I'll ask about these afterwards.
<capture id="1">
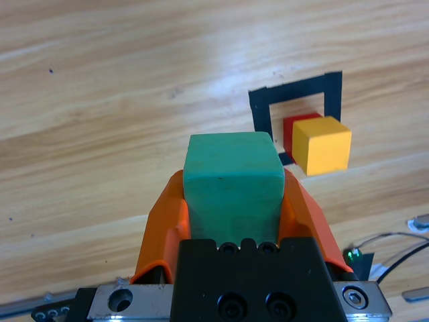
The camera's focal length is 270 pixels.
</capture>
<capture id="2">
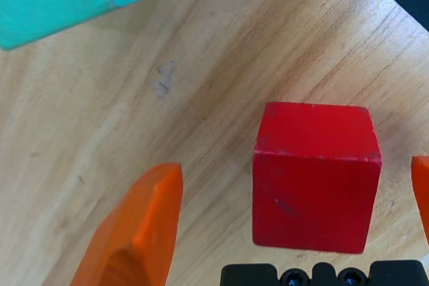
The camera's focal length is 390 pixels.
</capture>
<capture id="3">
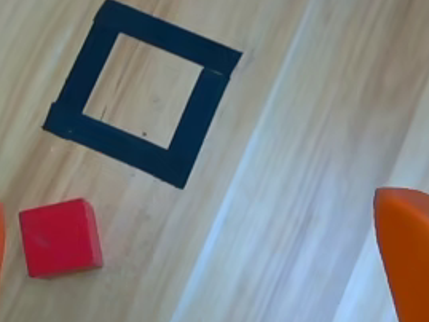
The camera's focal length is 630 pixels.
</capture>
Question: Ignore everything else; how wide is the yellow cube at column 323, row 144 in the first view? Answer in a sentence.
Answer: The yellow cube at column 323, row 144 in the first view has a width of 5.4 centimetres.

